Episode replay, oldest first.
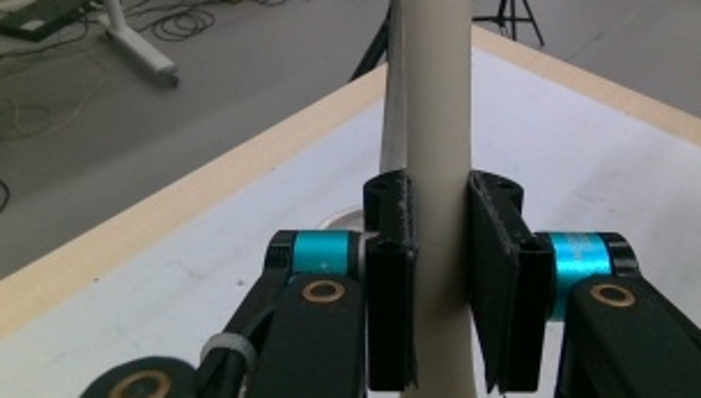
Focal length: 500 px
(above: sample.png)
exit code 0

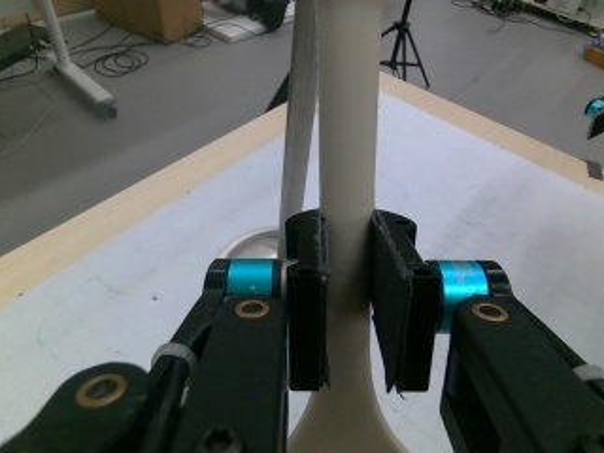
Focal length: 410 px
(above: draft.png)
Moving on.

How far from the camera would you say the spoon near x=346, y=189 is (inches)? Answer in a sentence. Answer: The camera's distance to the spoon near x=346, y=189 comes out to 4.1 inches.
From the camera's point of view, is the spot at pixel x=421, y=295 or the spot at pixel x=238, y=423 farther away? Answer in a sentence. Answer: Of the spot at pixel x=238, y=423 and the spot at pixel x=421, y=295, the more remote from the camera is the spot at pixel x=421, y=295.
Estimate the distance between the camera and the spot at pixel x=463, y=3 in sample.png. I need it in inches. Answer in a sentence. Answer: The z-distance from the camera to the spot at pixel x=463, y=3 in sample.png is 3.8 inches.
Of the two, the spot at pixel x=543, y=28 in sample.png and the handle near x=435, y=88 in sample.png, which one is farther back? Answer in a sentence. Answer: Comparing how far the spot at pixel x=543, y=28 in sample.png and the handle near x=435, y=88 in sample.png are from the camera, the farther is the spot at pixel x=543, y=28 in sample.png.
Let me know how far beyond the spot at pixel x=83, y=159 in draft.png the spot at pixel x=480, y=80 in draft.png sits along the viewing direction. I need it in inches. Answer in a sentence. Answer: From the viewpoint, the spot at pixel x=480, y=80 in draft.png is farther than the spot at pixel x=83, y=159 in draft.png by approximately 28.0 inches.
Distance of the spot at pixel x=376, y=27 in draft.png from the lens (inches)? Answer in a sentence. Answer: The camera is separated from the spot at pixel x=376, y=27 in draft.png by 3.7 inches.
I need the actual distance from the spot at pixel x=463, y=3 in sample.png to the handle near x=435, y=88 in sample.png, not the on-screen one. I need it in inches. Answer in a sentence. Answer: distance from the spot at pixel x=463, y=3 in sample.png to the handle near x=435, y=88 in sample.png is roughly 0.7 inches
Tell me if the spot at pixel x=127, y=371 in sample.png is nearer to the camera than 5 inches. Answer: Yes.
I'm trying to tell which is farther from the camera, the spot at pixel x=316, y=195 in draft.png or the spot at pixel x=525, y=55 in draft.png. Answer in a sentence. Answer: Comparing the spot at pixel x=525, y=55 in draft.png and the spot at pixel x=316, y=195 in draft.png, the more distant object is the spot at pixel x=525, y=55 in draft.png.
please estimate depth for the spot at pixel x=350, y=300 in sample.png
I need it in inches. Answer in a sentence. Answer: Relative to the camera, the spot at pixel x=350, y=300 in sample.png sits at a depth of 2.7 inches.
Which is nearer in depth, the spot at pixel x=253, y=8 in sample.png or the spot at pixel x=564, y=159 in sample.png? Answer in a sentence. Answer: Of the spot at pixel x=253, y=8 in sample.png and the spot at pixel x=564, y=159 in sample.png, the one in front from the camera's view is the spot at pixel x=564, y=159 in sample.png.
